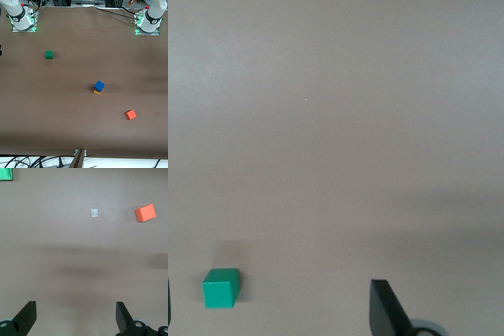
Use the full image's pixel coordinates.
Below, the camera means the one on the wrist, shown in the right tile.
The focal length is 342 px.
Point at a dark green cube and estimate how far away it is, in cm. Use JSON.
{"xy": [222, 288], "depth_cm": 56.8}
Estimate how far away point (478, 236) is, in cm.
57.6
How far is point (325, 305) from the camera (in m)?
0.614
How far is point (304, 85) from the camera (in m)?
0.551
